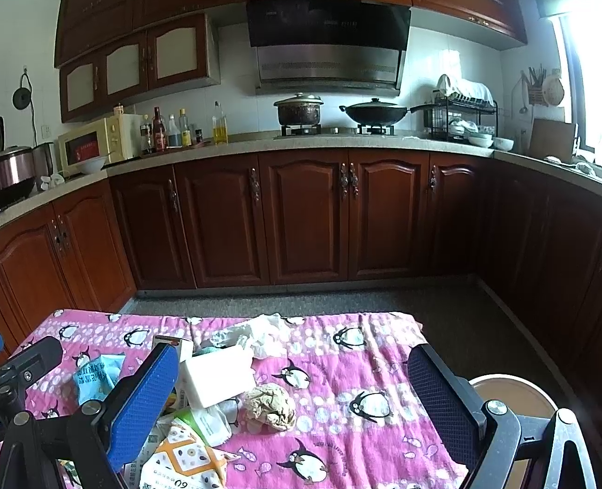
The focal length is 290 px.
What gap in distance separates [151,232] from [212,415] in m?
1.266

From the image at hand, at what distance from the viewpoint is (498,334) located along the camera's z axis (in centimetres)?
107.6

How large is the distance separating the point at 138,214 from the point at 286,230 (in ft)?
2.492

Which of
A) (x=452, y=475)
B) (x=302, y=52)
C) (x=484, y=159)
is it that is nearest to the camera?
(x=452, y=475)

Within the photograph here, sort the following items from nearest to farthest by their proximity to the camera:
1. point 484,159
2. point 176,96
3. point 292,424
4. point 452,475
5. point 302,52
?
point 452,475 < point 292,424 < point 484,159 < point 302,52 < point 176,96

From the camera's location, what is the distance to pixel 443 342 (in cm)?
110.1

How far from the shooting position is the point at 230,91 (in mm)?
1573

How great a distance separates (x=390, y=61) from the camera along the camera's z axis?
1.431 m

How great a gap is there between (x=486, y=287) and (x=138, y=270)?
1.961m

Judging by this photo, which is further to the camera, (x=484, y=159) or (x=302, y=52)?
(x=302, y=52)

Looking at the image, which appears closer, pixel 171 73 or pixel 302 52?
pixel 171 73

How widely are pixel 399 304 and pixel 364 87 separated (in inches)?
50.90

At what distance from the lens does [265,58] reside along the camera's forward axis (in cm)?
142.0

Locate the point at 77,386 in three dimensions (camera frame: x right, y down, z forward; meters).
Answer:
(-0.328, 0.201, 0.287)

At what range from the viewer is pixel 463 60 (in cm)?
149.8

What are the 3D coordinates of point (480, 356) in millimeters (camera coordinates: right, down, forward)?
(777, 457, 985)

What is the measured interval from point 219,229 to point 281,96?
0.923m

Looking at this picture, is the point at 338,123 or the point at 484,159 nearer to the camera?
the point at 484,159

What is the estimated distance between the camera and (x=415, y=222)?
1.359 m

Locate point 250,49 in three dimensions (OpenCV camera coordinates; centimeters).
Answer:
(-29.8, -123.1, 148.1)

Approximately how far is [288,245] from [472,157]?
41.40 inches

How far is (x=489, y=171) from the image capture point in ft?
4.079

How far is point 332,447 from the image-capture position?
261 millimetres
